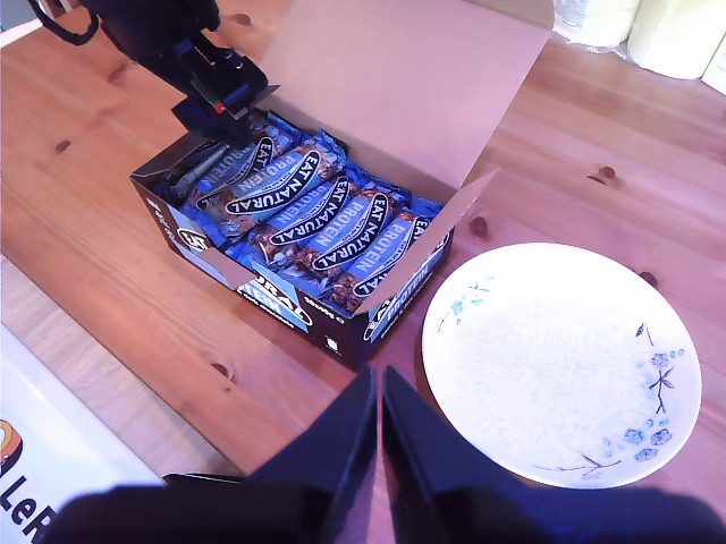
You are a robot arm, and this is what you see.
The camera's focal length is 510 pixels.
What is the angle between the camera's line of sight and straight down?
35°.
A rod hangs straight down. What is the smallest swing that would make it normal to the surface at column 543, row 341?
2°.
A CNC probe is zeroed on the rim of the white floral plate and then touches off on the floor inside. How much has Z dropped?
2.9cm.
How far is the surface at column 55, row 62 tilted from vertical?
90°.
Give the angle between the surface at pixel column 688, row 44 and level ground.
87°.
